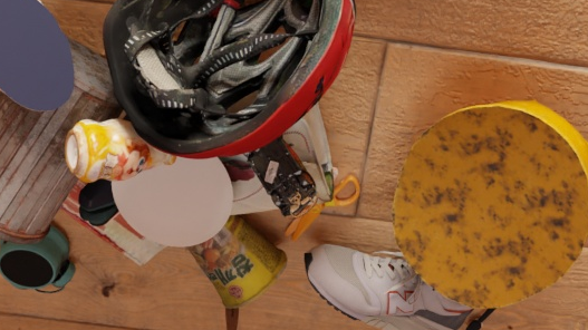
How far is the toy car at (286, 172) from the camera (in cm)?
105.8
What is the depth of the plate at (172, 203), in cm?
110.3
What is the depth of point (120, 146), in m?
1.001
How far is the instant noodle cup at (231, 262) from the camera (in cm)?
123.5
